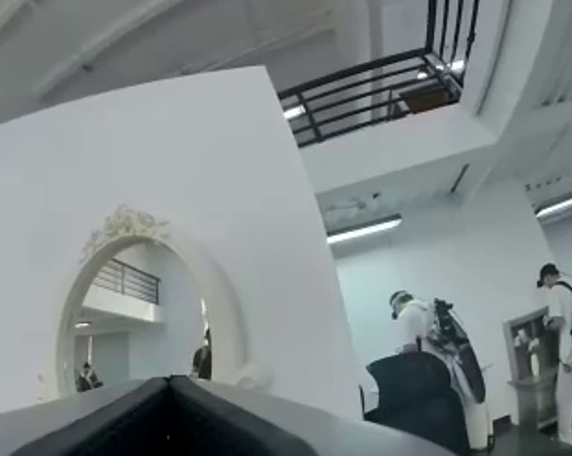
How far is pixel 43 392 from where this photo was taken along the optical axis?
0.463 metres

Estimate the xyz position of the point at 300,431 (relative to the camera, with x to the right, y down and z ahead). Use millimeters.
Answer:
(8, 56, 71)

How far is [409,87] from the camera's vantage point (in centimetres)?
288.8

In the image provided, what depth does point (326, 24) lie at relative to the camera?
170.37 inches

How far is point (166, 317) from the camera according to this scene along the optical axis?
22.74 inches

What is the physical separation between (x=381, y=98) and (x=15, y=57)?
5.309 m

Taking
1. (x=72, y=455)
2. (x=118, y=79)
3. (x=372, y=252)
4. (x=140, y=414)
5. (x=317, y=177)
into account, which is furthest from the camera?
(x=118, y=79)

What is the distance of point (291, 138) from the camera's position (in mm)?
713

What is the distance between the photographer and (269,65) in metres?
4.673

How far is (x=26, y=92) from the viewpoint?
319.1 cm

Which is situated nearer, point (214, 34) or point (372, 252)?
point (372, 252)

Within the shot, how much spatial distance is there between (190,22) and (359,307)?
4508mm

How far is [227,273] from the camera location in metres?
0.591

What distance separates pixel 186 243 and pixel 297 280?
248 millimetres

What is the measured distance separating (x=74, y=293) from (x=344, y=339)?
2.223 ft

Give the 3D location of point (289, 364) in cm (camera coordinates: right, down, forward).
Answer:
(1.9, 25.4, 50.9)

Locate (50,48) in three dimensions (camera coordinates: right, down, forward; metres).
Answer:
(-3.379, -3.038, 2.902)

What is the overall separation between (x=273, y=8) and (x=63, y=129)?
4.175 metres

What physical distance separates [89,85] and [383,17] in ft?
15.523

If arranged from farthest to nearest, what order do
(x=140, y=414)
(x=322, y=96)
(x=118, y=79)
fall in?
(x=118, y=79) → (x=322, y=96) → (x=140, y=414)

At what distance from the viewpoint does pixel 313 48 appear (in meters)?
4.638

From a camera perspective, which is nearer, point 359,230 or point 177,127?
point 177,127

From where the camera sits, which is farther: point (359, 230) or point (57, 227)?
point (359, 230)
